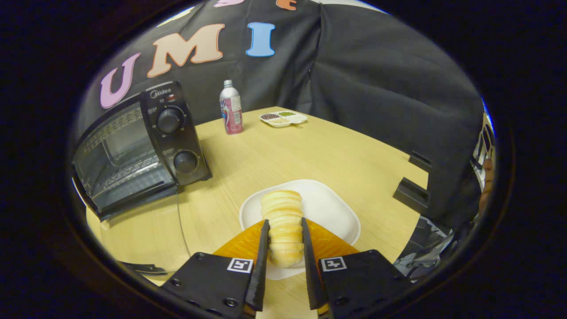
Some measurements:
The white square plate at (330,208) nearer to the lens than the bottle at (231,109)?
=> yes
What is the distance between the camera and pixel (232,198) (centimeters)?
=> 21.3
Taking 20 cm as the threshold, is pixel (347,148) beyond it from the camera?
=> yes
